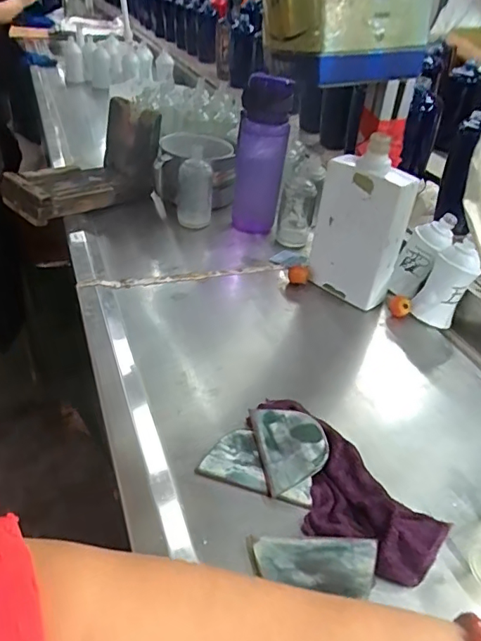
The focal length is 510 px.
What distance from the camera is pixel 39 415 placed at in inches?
46.67

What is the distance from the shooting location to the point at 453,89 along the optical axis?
44.42 inches

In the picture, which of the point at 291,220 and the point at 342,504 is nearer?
the point at 342,504

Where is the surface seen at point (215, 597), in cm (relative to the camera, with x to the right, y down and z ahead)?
(-1.1, 12.2, 22.2)

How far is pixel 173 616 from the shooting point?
21.3cm

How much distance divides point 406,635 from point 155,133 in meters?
0.792

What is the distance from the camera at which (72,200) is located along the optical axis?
0.800 meters

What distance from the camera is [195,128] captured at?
101.0cm

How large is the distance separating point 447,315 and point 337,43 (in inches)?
13.83

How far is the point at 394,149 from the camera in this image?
0.644 metres

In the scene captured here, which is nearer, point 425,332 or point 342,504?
point 342,504

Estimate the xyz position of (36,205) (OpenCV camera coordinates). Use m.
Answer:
(-0.306, -0.172, 0.758)

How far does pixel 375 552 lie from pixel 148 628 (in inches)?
8.42

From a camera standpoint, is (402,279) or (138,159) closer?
(402,279)

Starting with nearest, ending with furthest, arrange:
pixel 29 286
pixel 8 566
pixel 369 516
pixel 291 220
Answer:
pixel 8 566 < pixel 369 516 < pixel 291 220 < pixel 29 286

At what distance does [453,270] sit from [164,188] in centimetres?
48.0

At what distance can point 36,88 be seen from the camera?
58.78 inches

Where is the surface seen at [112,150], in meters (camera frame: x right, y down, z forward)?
(-0.232, -0.309, 0.919)

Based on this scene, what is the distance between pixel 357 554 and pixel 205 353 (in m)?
0.367

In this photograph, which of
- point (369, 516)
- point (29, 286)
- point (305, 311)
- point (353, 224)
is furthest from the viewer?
point (29, 286)

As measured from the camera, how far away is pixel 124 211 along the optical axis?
0.846 metres

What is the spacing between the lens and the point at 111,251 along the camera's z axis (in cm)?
77.1

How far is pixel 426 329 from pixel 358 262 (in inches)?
4.97
